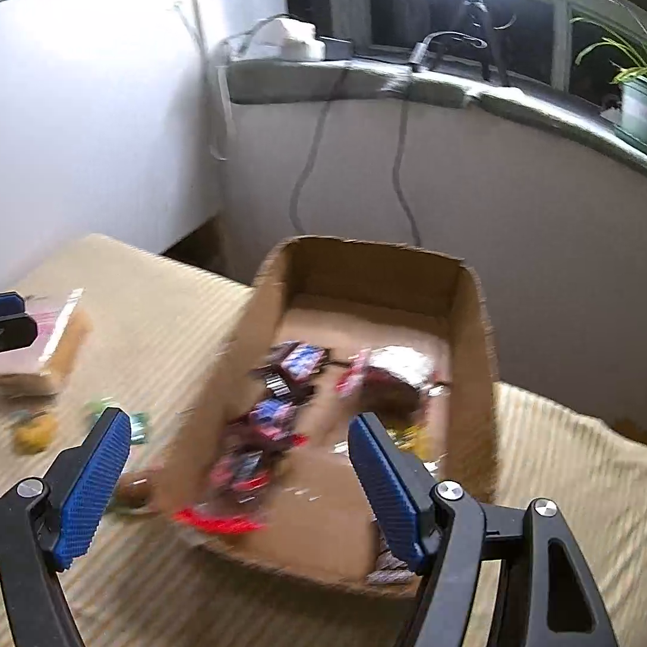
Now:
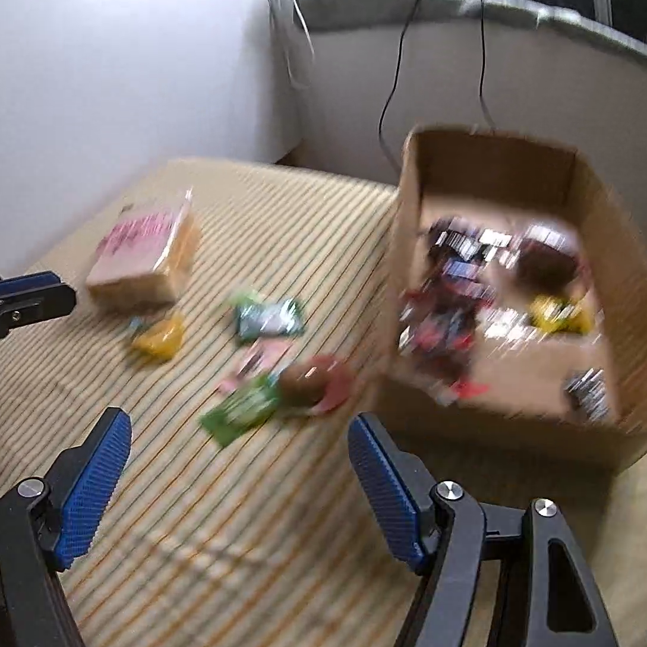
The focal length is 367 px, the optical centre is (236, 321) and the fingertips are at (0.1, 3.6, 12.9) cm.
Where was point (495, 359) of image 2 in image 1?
[291, 496]
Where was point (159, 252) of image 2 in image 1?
[40, 355]
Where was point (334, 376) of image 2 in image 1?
[156, 487]
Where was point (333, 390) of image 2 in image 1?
[156, 499]
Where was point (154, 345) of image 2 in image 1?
[32, 436]
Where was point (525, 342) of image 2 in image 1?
[340, 474]
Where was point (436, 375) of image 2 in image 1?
[217, 512]
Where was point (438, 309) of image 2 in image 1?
[242, 448]
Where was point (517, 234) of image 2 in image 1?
[365, 360]
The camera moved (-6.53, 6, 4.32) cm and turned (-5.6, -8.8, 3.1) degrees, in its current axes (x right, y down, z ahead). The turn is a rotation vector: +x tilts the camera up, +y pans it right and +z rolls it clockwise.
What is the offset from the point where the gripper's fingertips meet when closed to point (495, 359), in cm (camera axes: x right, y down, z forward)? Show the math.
Match in image 1: (291, 496)
Lens distortion: too large to triangulate
Estimated depth ≈ 17.0 cm
Right of the camera ≈ 14.8 cm
Down from the camera ≈ 2.2 cm
Offset = (right, down, depth) - fingertips = (14.8, 2.2, 17.0) - (0.1, 3.6, 12.9) = (14.7, -1.4, 4.1) cm
Between the fingers? no
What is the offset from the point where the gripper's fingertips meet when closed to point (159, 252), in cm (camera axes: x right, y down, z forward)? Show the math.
Match in image 1: (40, 355)
Lens distortion: too large to triangulate
Estimated depth ≈ 26.9 cm
Right of the camera ≈ -5.8 cm
Down from the camera ≈ -5.1 cm
Offset = (right, down, depth) - fingertips = (-5.8, -5.1, 26.9) - (0.1, 3.6, 12.9) = (-5.9, -8.7, 14.0) cm
Between the fingers? no
